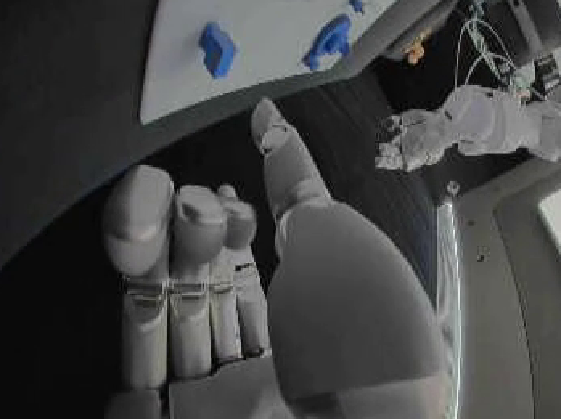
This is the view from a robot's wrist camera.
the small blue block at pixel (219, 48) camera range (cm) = 11.4
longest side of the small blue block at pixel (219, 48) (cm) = 3.1
